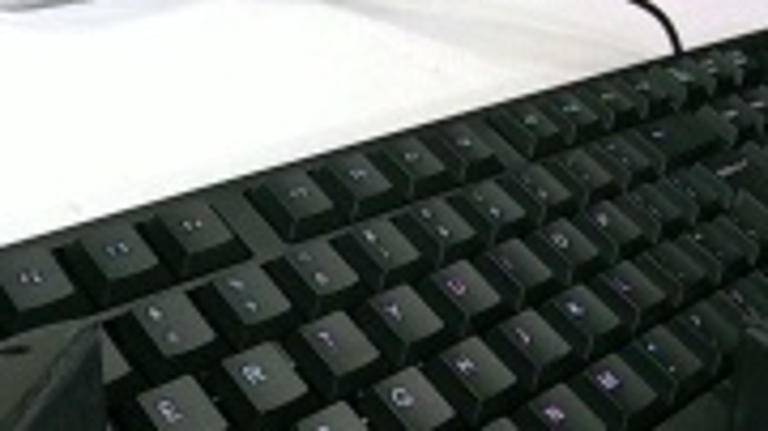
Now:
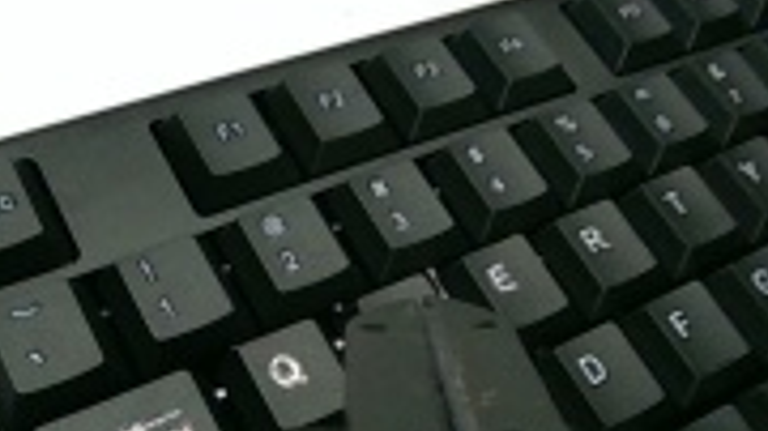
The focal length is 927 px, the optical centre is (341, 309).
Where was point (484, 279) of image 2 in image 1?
[155, 412]
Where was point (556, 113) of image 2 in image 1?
[228, 276]
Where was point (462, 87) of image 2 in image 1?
[148, 261]
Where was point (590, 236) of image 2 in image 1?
[251, 372]
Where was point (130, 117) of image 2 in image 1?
out of view
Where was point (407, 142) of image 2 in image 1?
[98, 309]
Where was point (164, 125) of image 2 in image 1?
out of view
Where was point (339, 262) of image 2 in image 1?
hidden
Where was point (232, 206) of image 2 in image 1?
out of view
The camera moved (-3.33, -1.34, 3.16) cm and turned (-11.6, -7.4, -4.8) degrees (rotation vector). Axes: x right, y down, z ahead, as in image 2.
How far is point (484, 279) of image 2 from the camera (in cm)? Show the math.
In image 1: (155, 412)
Lens distortion: small
Without the rotation = (155, 412) rotated by (11.6, 7.4, 4.8) degrees = (277, 213)
Shift in x = 277 − 484 = -207 px
Pixels from centre = 277 − 341 = -64 px
Depth = (focal length × move right − pixels from centre × move ahead) / shift = (927 × (-3.33) − (-64) × 3.16) / (-207) = (-3086.91 − (-202.24)) / (-207) = -2884.67 / (-207) = 13.9 cm
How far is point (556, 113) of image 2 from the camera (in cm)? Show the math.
In image 1: (228, 276)
Lens distortion: small
Without the rotation = (228, 276) rotated by (11.6, 7.4, 4.8) degrees = (358, 80)
Shift in x = 358 − 556 = -198 px
Pixels from centre = 358 − 341 = 17 px
Depth = (focal length × move right − pixels from centre × move ahead) / shift = (927 × (-3.33) − 17 × 3.16) / (-198) = (-3086.91 − 53.72) / (-198) = -3140.63 / (-198) = 15.9 cm
